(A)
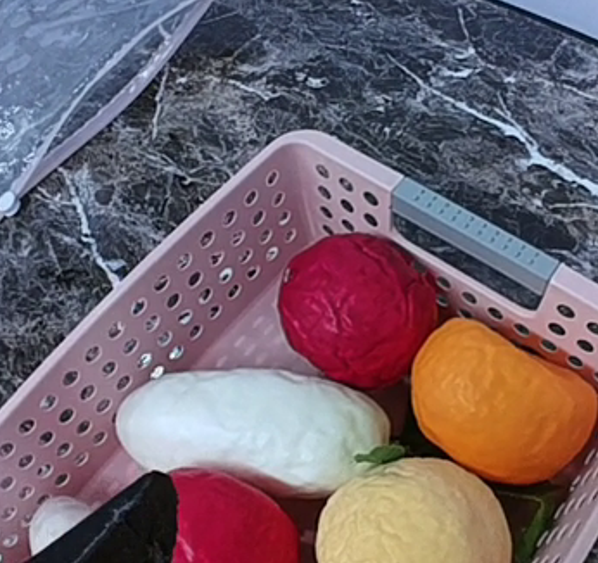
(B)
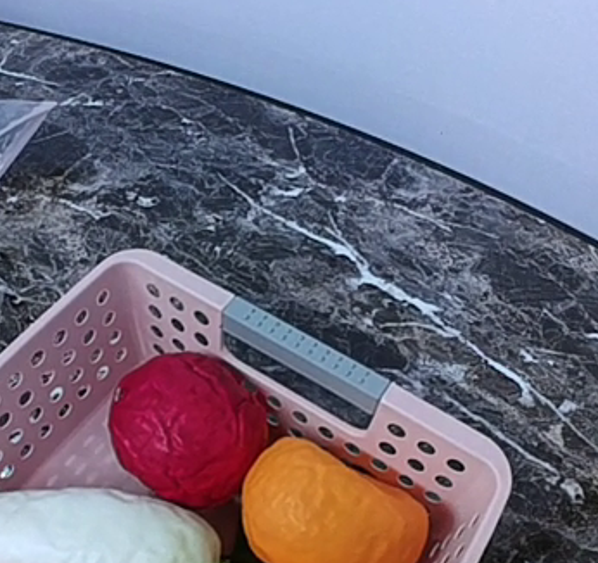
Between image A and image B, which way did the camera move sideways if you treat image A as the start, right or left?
right
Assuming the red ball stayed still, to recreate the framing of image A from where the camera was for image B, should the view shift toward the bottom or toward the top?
toward the bottom
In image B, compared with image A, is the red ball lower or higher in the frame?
lower
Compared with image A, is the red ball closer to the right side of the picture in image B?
no
